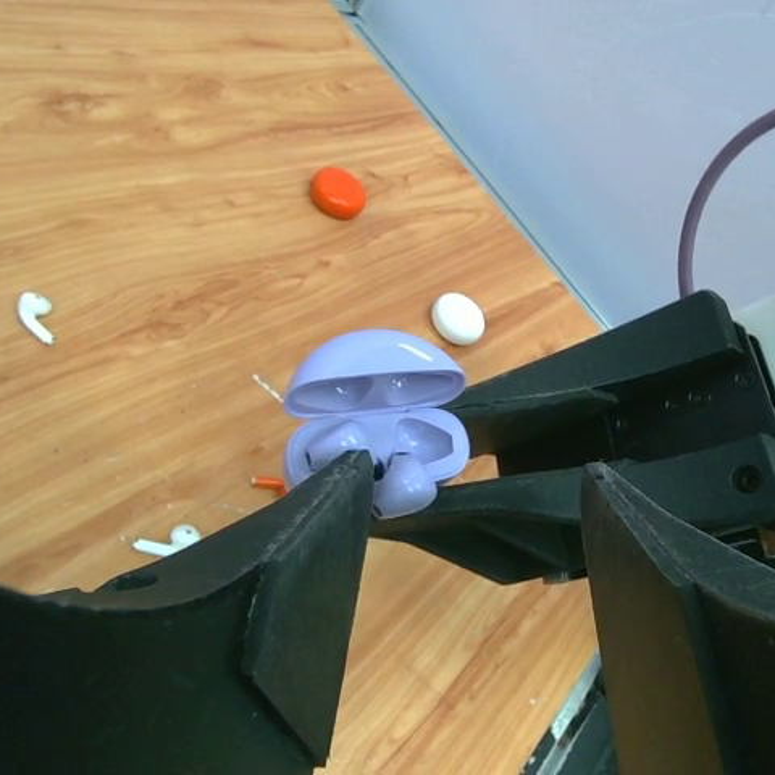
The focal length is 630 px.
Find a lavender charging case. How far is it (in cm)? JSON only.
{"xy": [385, 380], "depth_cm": 15.6}
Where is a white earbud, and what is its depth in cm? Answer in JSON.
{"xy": [33, 305], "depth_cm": 36.1}
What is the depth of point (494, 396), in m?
0.19
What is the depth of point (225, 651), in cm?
7.1
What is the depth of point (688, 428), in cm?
19.4
